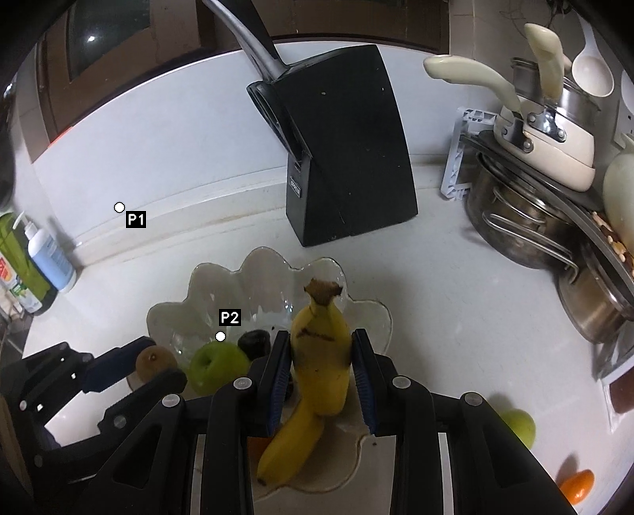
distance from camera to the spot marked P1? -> 29.0 cm
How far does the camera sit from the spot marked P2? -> 20.1 cm
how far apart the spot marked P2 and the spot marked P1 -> 30.6 cm
